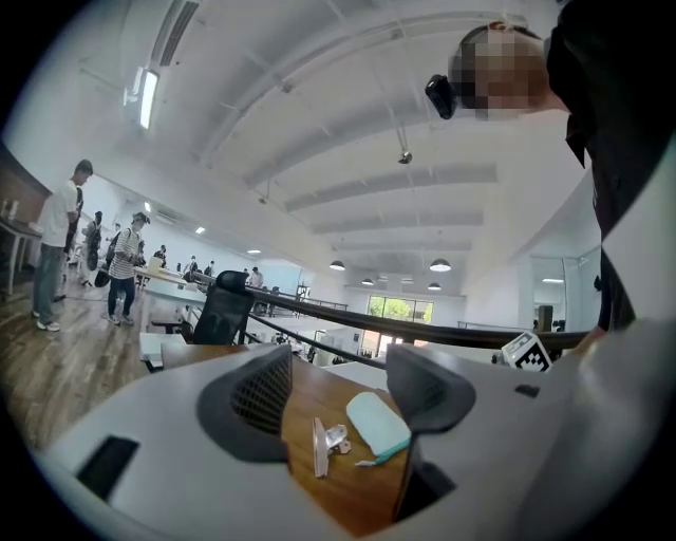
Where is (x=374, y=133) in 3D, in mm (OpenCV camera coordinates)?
(548, -2019, 1940)

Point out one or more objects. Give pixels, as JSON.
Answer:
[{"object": "pouch", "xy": [377, 423]}]

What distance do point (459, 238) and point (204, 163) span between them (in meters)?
6.965

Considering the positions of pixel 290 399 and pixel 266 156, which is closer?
pixel 290 399

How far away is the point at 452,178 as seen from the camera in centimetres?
250.0

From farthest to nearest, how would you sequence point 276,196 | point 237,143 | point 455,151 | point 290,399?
1. point 276,196
2. point 237,143
3. point 455,151
4. point 290,399

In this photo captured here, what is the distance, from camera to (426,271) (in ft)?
17.276

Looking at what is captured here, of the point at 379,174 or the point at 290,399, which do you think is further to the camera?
the point at 379,174

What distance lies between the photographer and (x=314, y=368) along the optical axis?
658 mm

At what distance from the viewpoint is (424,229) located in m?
4.208

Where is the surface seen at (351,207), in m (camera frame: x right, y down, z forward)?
(0.372, -1.694, 4.290)

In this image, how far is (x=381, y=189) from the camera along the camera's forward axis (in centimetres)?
326.8

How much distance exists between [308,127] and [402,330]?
307.1 cm

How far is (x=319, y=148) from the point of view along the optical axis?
2.447 metres

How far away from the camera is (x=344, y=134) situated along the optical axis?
85.74 inches

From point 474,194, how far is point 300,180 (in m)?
4.047

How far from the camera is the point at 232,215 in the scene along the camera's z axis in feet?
11.774

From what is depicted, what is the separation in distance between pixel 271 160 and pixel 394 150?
2469 millimetres
